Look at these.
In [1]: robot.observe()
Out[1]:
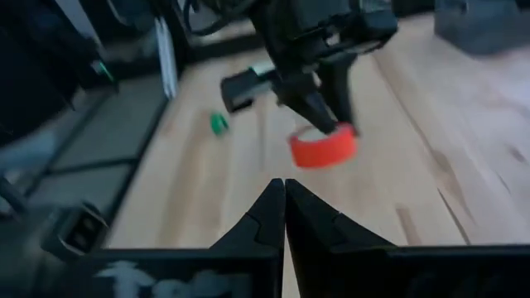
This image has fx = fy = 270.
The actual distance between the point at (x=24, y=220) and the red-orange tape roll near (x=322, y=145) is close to 0.421 m.
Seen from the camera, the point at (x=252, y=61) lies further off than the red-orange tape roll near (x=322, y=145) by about 0.327 m.
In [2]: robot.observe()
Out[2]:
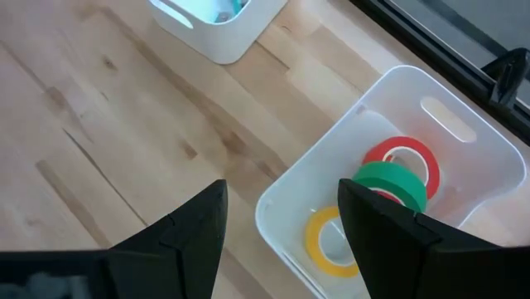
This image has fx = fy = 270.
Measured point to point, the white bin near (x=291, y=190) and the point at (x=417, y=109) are 0.147 m apart.
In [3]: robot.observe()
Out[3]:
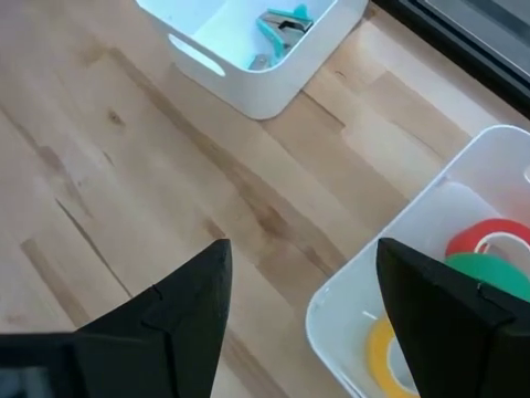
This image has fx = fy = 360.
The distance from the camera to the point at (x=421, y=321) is 0.079 m.
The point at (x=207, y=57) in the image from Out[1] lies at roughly 0.612 m from the camera.
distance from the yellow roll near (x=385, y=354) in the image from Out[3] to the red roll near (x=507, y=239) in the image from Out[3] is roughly 0.112 m
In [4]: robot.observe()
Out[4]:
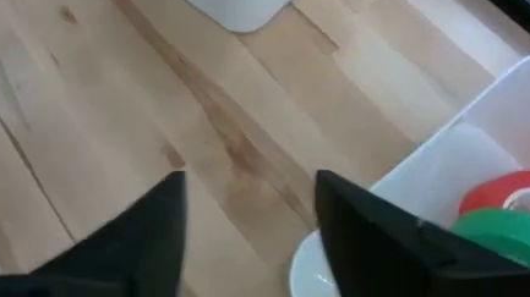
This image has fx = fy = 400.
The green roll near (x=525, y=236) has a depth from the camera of 0.192 m.
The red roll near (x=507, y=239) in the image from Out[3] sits 0.232 m from the camera.
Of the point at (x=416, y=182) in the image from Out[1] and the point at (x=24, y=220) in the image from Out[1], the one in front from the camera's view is the point at (x=416, y=182) in the image from Out[1].
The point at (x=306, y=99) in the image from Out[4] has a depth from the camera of 0.290 m.
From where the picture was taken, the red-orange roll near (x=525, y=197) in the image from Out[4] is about 0.227 m away.
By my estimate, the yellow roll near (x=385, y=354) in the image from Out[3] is 0.239 m from the camera.
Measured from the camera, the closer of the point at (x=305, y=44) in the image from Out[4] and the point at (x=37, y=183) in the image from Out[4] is the point at (x=37, y=183) in the image from Out[4].
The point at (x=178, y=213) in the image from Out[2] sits 0.075 m from the camera.
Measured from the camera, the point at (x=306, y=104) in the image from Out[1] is 0.247 m away.
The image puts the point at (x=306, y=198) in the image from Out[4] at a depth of 0.267 m.
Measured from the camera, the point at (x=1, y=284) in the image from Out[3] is 0.293 m away.
